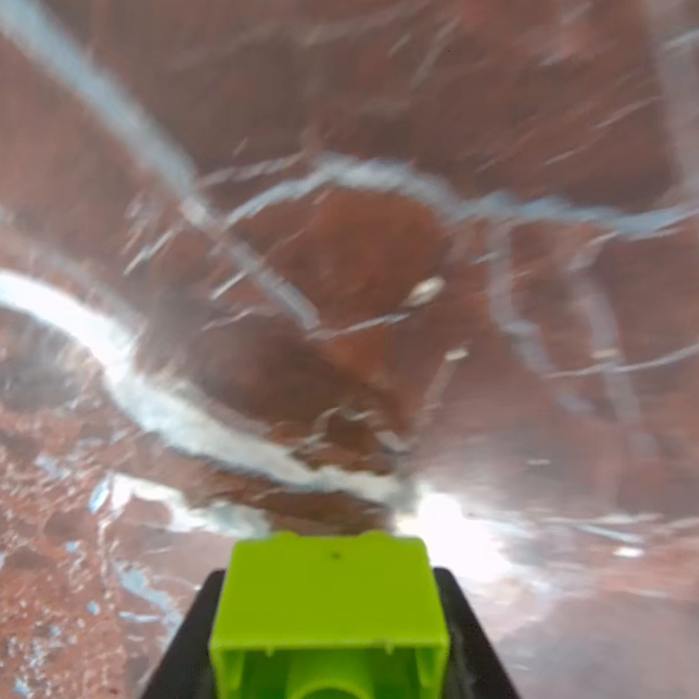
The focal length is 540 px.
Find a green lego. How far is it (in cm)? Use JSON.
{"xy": [330, 640], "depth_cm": 7.3}
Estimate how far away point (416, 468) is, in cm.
10.6
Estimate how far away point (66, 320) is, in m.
0.098
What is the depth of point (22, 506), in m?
0.108
